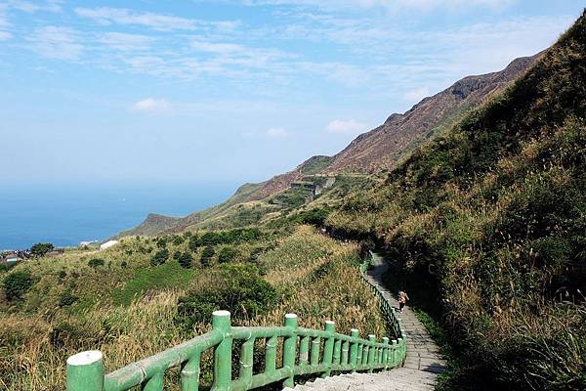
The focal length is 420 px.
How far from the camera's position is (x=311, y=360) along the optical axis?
17.9 ft

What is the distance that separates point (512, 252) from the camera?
11477 mm

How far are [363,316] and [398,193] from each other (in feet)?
63.3

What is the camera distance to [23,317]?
781 centimetres

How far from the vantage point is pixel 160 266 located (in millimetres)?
36250

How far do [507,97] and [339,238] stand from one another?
50.4 feet

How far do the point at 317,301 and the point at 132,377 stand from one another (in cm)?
1176

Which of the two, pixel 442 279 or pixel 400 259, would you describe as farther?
pixel 400 259

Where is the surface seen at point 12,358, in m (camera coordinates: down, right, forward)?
(2.02, -3.49, 5.20)

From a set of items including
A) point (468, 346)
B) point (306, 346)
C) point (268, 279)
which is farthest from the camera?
point (268, 279)

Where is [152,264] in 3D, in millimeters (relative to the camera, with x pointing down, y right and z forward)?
(6068, -12351, 36844)

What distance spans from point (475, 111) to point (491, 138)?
316 inches

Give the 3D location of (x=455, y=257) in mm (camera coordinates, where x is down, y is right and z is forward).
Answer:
(1952, 5117, 13156)

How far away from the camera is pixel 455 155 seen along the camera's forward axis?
87.4 feet

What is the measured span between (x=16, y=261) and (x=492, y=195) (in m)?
46.6

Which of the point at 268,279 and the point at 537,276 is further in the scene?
the point at 268,279

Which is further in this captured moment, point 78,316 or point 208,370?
point 78,316

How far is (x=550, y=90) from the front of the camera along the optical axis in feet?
73.2

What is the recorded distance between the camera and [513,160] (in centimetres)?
1919

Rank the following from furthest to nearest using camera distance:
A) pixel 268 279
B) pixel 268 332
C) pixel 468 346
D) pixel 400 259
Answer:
pixel 268 279 → pixel 400 259 → pixel 468 346 → pixel 268 332

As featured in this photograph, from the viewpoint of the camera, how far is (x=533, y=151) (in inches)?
701

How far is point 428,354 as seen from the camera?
1083 centimetres

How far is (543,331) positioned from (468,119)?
89.7ft
